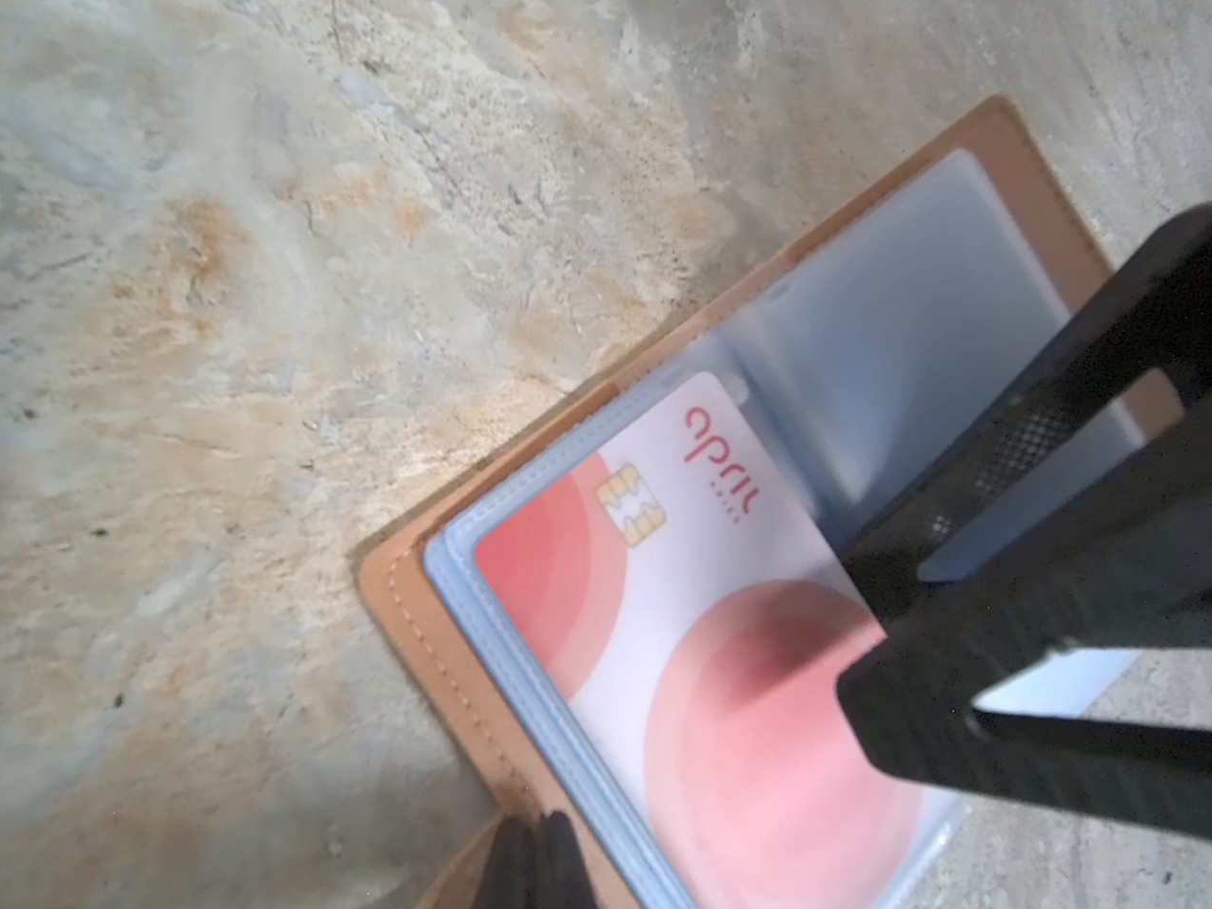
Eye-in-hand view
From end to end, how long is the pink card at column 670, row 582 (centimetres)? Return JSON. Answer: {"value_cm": 8.8}
